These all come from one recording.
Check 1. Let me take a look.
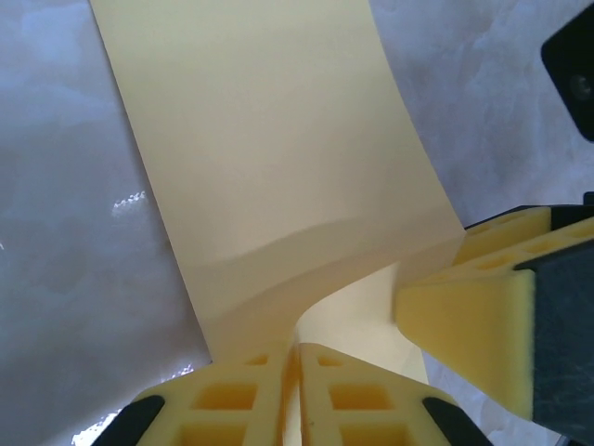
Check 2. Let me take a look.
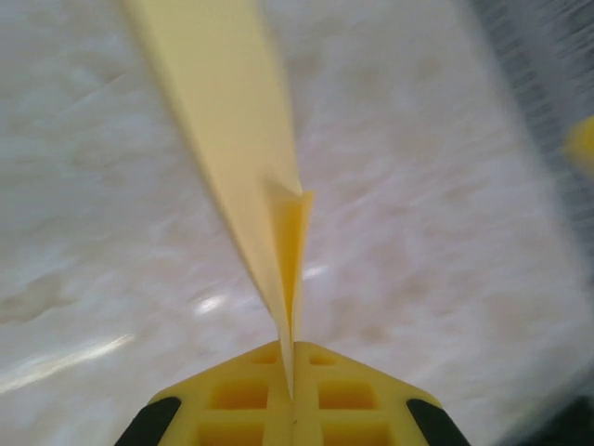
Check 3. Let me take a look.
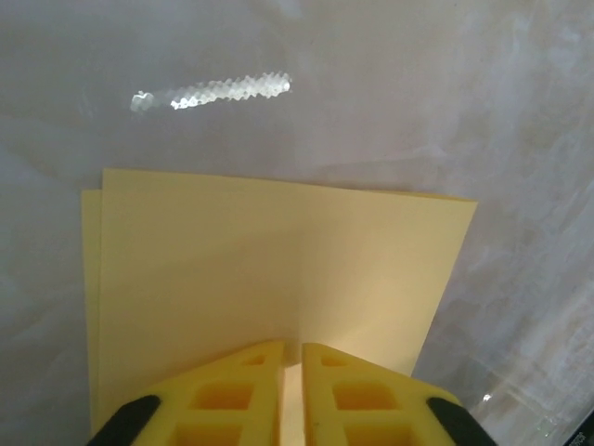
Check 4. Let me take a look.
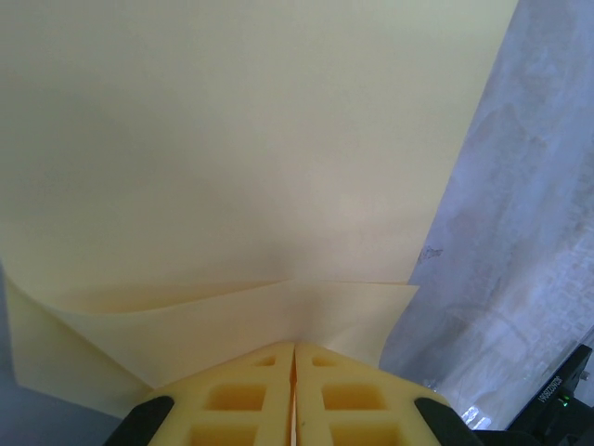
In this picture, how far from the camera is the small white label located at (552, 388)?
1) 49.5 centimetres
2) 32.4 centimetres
2
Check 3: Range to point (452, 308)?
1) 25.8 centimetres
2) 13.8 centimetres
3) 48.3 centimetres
2
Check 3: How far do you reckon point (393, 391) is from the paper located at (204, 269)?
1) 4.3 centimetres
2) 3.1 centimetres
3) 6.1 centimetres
1
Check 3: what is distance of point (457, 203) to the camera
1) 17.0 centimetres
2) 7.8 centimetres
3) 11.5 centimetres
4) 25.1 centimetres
3
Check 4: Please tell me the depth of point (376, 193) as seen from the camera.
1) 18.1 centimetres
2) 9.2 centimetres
2
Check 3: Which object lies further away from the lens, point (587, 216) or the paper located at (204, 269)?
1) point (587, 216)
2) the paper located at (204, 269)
1
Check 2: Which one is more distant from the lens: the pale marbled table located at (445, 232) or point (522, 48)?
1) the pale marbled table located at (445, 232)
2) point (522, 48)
2
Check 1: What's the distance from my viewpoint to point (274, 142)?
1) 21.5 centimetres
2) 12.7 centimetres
2
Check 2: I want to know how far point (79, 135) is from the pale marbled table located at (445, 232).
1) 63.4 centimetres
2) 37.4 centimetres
2
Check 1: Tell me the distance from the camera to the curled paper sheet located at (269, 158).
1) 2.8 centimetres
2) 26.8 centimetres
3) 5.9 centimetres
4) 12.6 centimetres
4
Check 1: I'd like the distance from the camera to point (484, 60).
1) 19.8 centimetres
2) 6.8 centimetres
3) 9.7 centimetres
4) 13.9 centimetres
1
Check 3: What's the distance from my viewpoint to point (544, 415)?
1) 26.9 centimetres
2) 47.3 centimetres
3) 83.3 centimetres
1
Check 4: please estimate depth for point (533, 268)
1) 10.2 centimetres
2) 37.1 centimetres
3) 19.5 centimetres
3
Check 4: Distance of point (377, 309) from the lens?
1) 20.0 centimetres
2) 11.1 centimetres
2
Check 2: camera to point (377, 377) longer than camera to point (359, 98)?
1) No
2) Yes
1
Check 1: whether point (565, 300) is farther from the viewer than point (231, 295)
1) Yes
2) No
2
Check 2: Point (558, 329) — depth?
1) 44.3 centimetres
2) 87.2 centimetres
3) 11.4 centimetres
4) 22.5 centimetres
1
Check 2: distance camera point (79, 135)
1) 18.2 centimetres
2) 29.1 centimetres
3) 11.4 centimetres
2
